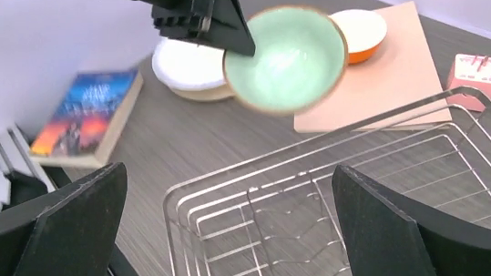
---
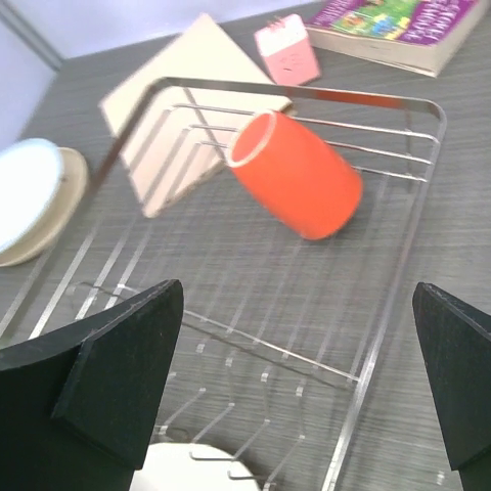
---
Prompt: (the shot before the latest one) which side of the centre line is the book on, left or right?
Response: left

